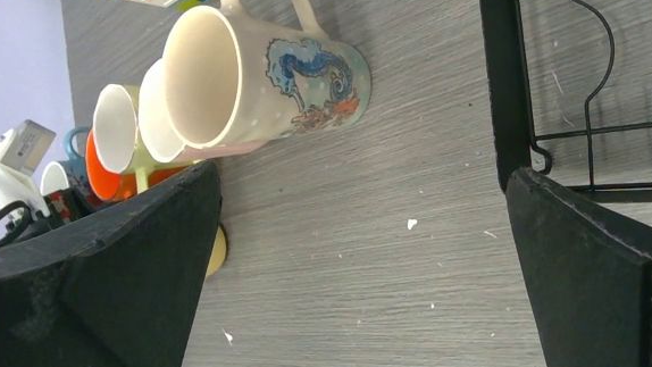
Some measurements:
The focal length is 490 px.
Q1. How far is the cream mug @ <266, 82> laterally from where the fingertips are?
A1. 2.5 in left.

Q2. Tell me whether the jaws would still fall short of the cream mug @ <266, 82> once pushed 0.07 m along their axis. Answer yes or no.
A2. Yes.

